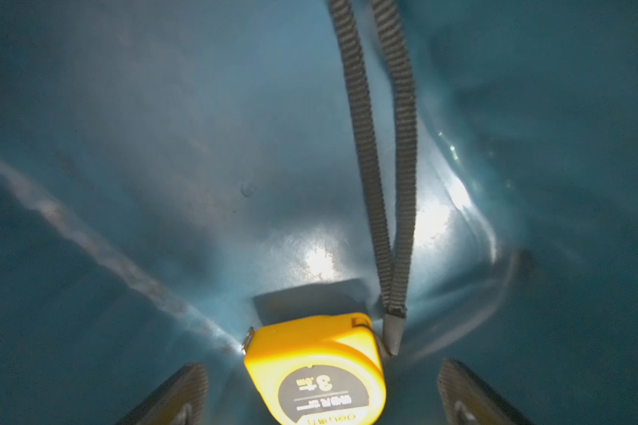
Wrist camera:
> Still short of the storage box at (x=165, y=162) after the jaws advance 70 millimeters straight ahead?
no
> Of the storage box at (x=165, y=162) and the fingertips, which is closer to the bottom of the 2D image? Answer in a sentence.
The fingertips are nearer the bottom of the 2D image than the storage box at (x=165, y=162).
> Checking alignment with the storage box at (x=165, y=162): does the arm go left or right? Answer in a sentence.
To grasp the storage box at (x=165, y=162), the jaws have to slide left.
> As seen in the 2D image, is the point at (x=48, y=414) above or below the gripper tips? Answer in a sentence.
In the 2D image, the point at (x=48, y=414) is below the gripper tips.
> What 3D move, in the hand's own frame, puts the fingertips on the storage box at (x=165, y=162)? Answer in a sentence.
Measured from the fingertips in the gripper's frame, the storage box at (x=165, y=162) lies 56 millimeters to the left, 63 millimeters up and 38 millimeters forward.
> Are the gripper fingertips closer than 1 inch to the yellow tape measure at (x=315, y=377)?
yes
